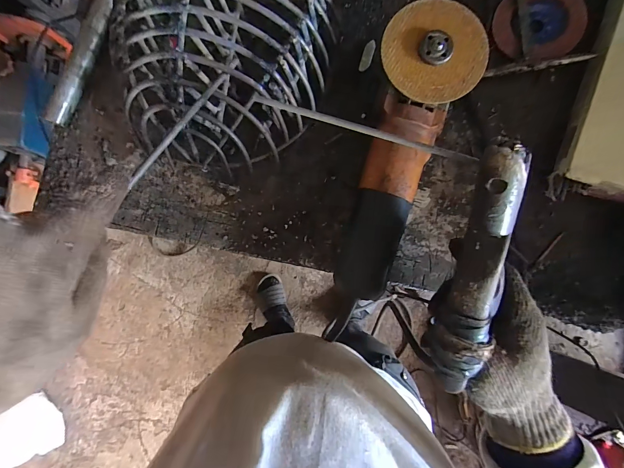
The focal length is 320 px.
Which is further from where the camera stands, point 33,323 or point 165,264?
point 165,264

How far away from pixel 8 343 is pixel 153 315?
1.29m

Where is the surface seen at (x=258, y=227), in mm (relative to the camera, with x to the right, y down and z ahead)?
(-61, -8, 367)

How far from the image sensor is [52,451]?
1.29 m

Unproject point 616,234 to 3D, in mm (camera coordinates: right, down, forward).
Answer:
(330, 0, 327)

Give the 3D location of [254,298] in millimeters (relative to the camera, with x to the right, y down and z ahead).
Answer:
(-223, 251, 1273)

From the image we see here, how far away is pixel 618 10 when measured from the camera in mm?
307

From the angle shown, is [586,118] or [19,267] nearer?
[19,267]

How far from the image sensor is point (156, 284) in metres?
1.30

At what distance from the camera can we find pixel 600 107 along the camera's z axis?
30.2 centimetres

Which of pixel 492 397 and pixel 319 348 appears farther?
pixel 319 348

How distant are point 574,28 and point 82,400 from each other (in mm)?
1779

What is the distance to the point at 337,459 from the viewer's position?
23.2cm

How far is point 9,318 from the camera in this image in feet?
0.47

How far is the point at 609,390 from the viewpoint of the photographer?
2.938 feet

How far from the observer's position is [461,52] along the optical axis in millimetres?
277

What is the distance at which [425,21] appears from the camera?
10.94 inches

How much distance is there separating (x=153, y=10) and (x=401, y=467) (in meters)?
0.42

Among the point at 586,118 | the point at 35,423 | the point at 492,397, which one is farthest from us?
the point at 35,423

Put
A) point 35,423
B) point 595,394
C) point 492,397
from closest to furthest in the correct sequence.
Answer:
point 492,397
point 595,394
point 35,423

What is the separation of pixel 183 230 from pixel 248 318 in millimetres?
965

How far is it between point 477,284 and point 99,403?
160.1 centimetres

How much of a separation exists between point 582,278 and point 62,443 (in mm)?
1783
